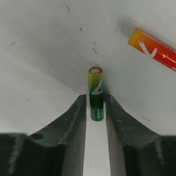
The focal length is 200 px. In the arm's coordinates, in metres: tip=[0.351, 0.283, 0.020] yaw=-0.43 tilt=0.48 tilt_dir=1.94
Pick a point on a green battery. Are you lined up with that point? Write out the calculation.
Green battery: pixel (96, 82)
Spot straight below the gripper: (96, 100)
Offset right in the image ≈ 0.001 m
Offset up in the image ≈ 0.018 m
Image right, in the arm's axes = (cos(yaw), sin(yaw)) = (cos(-0.43), sin(-0.43)) = (0.909, -0.417)
Image up, in the arm's axes = (-sin(yaw), cos(yaw)) = (0.417, 0.909)
Move = offset right * image right + offset up * image up = 0.001 * (0.909, -0.417) + 0.018 * (0.417, 0.909) = (0.008, 0.016) m
Target = tip + move = (0.351, 0.283) + (0.008, 0.016) = (0.359, 0.299) m
Length of the move = sqrt(0.008^2 + 0.016^2) = 0.018 m
Lined up (within 0.02 m)? 0.018 < 0.02, so yes
